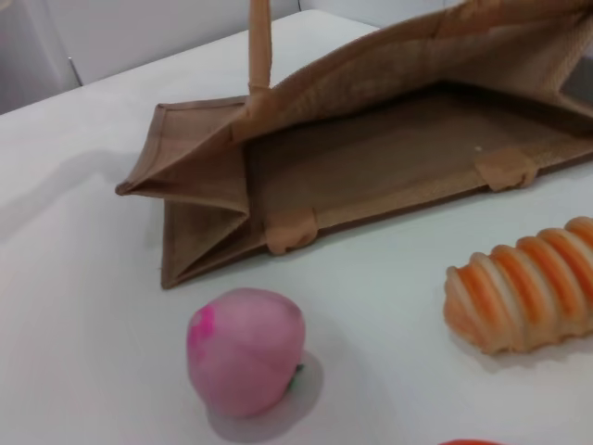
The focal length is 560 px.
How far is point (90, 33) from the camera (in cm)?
80.1
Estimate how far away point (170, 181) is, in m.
0.368
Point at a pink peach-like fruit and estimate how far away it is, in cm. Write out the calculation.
Position in the image: (246, 348)
Edges: (187, 353), (302, 353)
Size in pixels = 302 - 187 = 115 px
True size ~ 5.3 cm
Distance from the camera = focal length * true size / size in pixels = 560 * 5.3 / 115 = 25.8 cm
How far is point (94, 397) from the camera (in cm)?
29.3
